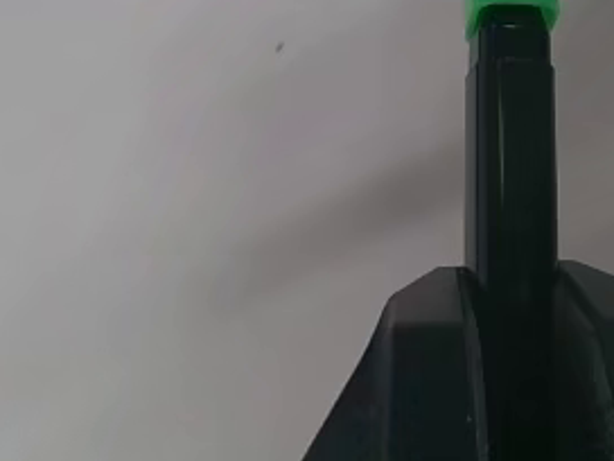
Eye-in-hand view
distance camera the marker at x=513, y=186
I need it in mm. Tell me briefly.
The depth at the marker at x=513, y=186 is 93 mm.
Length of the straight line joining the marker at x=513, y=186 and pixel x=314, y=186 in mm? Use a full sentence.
As the crow flies, the marker at x=513, y=186 to pixel x=314, y=186 is 111 mm.
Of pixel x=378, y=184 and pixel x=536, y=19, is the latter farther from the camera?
no
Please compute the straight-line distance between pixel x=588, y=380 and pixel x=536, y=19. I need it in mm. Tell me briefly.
The distance separating pixel x=588, y=380 and pixel x=536, y=19 is roughly 44 mm.
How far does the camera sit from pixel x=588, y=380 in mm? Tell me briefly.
Pixel x=588, y=380 has a depth from the camera of 73 mm.
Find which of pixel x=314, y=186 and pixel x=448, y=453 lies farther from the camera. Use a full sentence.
Of pixel x=314, y=186 and pixel x=448, y=453, the camera is farther from pixel x=314, y=186.
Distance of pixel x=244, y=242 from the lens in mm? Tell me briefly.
The distance between the lens and pixel x=244, y=242 is 210 mm.
